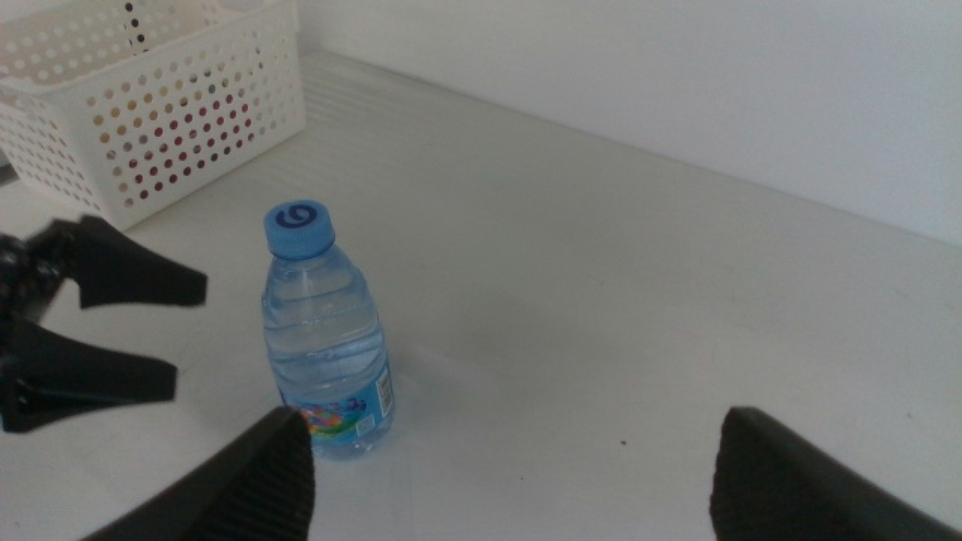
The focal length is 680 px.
| the blue cap at 298,227 left/right of gripper | left |
| gripper approach offset of the blue cap at 298,227 | 199 mm |
